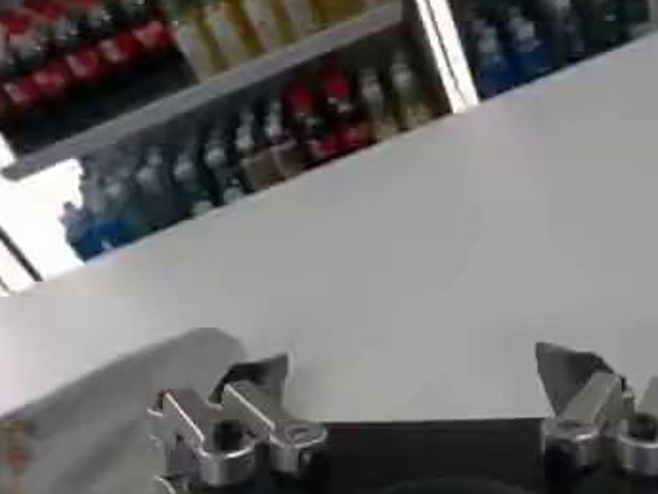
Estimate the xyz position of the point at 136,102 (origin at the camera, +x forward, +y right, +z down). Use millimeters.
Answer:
(1275, -376, -286)

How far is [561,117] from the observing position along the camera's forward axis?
0.45m

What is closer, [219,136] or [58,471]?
[58,471]

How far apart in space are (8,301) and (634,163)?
535 mm

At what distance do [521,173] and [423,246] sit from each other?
0.09 meters

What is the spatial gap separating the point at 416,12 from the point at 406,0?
0.05 m

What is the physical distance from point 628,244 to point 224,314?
25.8cm

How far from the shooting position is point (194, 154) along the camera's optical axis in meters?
1.42

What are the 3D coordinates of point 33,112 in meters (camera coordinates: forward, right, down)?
(1.300, -0.584, -0.269)

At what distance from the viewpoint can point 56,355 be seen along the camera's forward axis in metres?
0.48

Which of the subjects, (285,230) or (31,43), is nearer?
(285,230)

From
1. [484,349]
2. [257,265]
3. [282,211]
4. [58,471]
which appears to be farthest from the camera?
[282,211]

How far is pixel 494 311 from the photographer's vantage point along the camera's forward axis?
0.33 metres

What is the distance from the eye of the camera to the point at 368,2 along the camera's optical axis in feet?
3.87

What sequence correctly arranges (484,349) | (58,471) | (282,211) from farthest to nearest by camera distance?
(282,211), (58,471), (484,349)

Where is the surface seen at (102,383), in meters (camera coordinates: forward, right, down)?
(0.405, -0.139, 0.084)

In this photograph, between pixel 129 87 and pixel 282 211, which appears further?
pixel 129 87

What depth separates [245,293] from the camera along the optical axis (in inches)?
17.31

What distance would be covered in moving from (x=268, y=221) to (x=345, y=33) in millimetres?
782

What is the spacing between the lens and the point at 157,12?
121.5 centimetres

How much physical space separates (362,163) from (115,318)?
22.7 centimetres

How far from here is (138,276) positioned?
52.7 centimetres

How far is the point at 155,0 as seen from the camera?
3.957 ft
